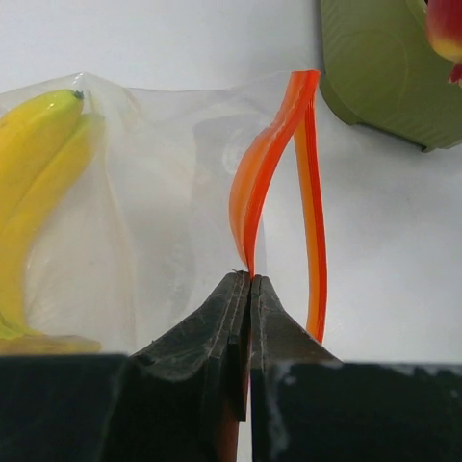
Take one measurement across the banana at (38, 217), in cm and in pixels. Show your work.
Real span ≈ 13.3 cm
Edge pixels: (2, 316), (69, 137)
Apparent span = sqrt((69 - 2)^2 + (316 - 137)^2) = 191 px
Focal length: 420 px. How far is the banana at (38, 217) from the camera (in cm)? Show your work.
Distance = focal length * real span / apparent span = 420 * 13.3 / 191 = 29.2 cm
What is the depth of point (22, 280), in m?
0.294
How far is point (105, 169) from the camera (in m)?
0.351
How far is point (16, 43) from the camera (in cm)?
35.1
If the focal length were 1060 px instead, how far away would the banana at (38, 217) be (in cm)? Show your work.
Distance = focal length * real span / apparent span = 1060 * 13.3 / 191 = 73.8 cm
